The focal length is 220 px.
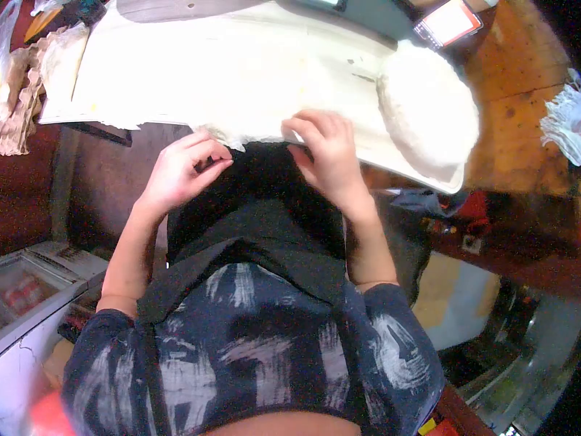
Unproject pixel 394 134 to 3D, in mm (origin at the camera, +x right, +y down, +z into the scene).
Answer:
(166, -129, 306)

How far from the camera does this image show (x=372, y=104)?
30.6 centimetres

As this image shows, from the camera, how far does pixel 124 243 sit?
238mm

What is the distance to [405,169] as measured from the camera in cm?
32.2

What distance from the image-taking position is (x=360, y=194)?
0.277m

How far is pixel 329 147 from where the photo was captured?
0.786 feet

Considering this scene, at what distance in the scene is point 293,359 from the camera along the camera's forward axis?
0.546 ft

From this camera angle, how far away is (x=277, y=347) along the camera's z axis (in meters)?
0.174

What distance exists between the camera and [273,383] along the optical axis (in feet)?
0.464

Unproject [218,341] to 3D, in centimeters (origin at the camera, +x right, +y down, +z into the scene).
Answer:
(-5.9, 10.7, 16.3)

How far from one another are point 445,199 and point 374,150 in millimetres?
558

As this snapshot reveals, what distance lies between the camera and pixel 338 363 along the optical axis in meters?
0.166

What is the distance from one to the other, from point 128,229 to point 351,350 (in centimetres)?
29.7

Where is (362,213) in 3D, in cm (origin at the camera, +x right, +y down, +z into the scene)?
(9.5, -0.5, 28.6)
